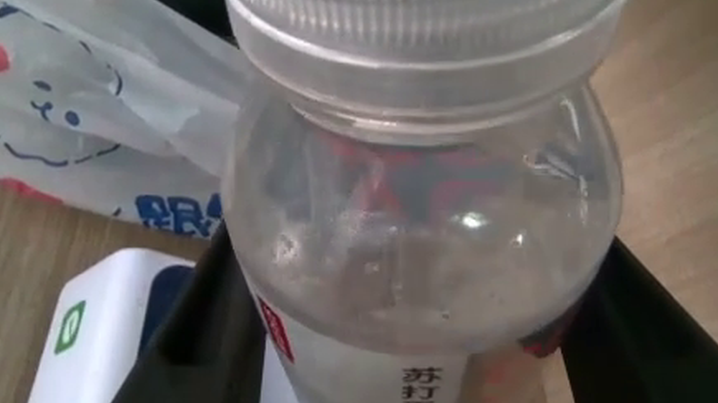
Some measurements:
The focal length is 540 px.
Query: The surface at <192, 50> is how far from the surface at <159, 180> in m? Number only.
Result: 0.083
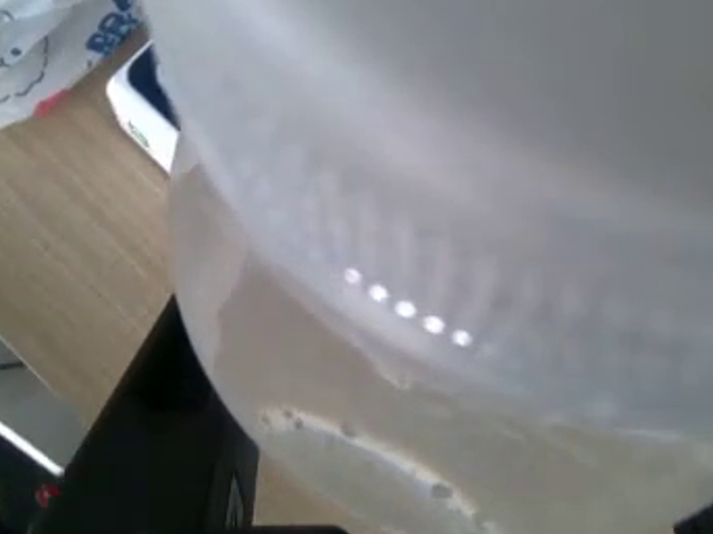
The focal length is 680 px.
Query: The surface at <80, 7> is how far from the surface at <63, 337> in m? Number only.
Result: 0.196
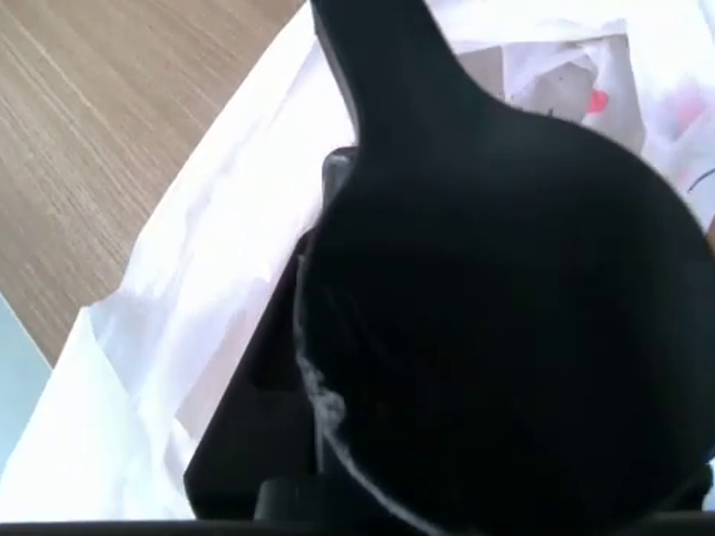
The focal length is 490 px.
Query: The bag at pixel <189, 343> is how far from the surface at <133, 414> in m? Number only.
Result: 0.038
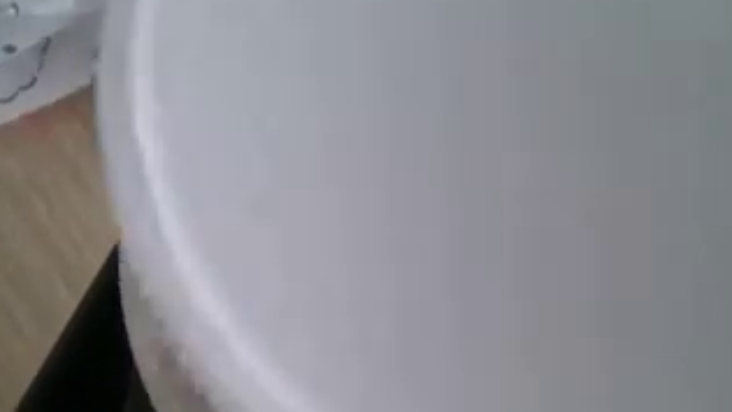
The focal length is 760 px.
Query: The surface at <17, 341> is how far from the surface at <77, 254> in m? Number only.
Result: 0.047
